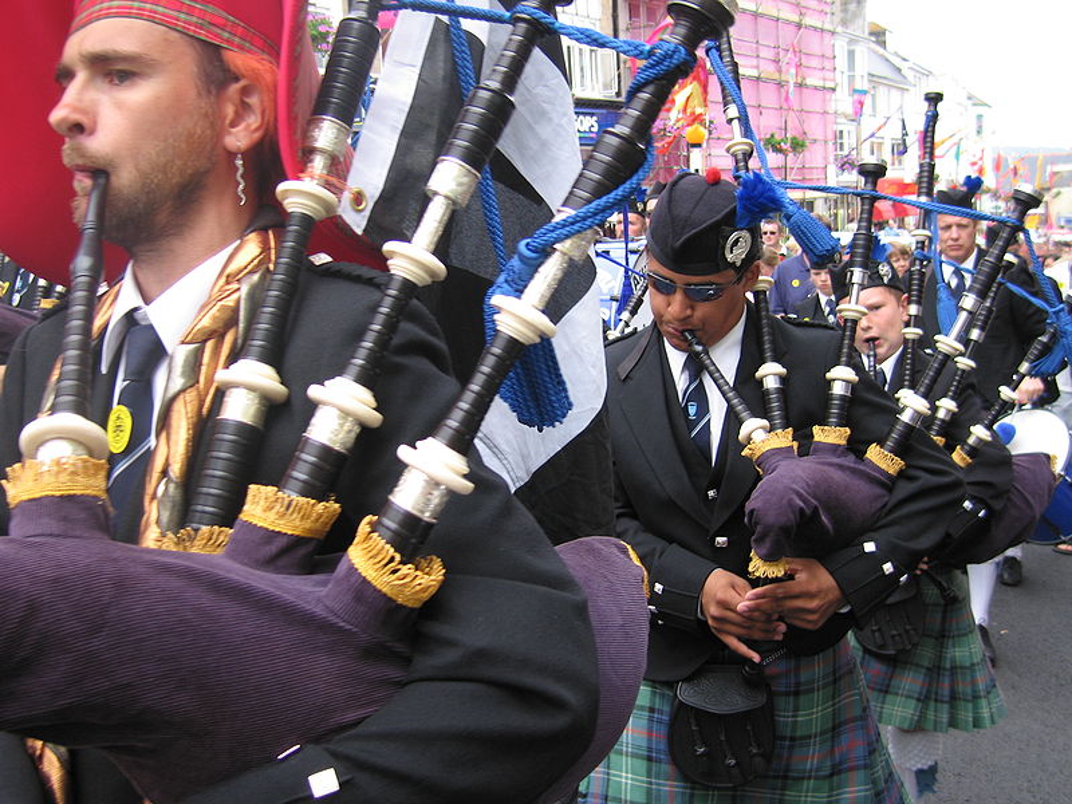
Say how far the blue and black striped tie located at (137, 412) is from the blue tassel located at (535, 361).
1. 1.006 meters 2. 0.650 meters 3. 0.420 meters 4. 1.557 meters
3
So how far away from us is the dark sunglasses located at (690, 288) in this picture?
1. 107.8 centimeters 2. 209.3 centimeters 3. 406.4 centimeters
2
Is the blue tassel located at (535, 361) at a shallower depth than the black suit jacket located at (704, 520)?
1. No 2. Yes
2
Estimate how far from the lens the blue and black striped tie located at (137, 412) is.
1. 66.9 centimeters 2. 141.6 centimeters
2
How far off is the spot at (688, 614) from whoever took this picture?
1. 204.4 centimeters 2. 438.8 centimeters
1
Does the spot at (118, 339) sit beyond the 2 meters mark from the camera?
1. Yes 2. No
2
